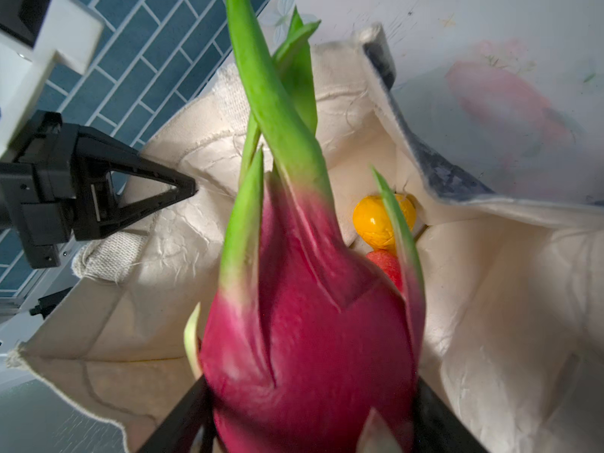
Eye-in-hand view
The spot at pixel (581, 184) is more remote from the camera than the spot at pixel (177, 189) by 86 millimetres.
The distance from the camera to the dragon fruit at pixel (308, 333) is 70 millimetres.
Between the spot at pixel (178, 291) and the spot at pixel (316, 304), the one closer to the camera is the spot at pixel (316, 304).
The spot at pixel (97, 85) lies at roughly 459 millimetres from the camera.
